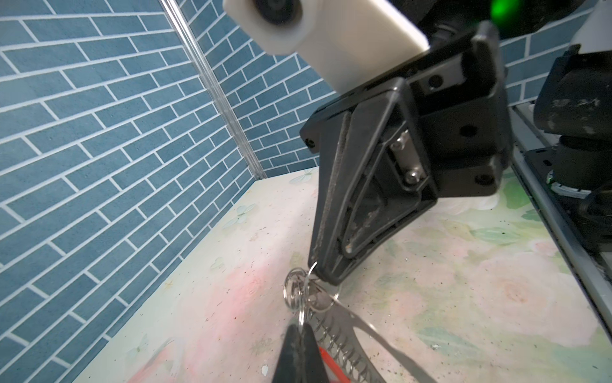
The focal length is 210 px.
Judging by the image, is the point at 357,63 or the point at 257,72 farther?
the point at 257,72

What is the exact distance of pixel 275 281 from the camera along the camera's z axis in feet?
1.23

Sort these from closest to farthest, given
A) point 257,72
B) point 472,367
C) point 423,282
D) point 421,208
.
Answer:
point 421,208 < point 472,367 < point 423,282 < point 257,72

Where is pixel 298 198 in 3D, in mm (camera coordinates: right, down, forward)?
(-3, -16, 571)

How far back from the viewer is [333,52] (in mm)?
106

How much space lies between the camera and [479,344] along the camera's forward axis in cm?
20.2

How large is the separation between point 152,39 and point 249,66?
264mm

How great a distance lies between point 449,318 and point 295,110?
61.6 centimetres

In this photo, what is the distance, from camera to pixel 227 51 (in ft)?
2.14

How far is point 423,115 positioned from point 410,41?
1.19 inches

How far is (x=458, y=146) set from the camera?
0.10m

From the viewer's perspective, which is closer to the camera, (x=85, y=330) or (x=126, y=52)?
(x=85, y=330)

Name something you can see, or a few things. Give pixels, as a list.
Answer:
- flat metal hoop (289, 291)
- red strip (331, 362)

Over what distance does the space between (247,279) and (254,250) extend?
0.07 m

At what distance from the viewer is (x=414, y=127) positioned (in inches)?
3.93

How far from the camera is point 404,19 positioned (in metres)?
0.09

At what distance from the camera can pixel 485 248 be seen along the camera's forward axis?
0.27 metres

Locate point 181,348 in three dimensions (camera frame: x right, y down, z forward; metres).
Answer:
(-0.189, 0.215, 0.346)
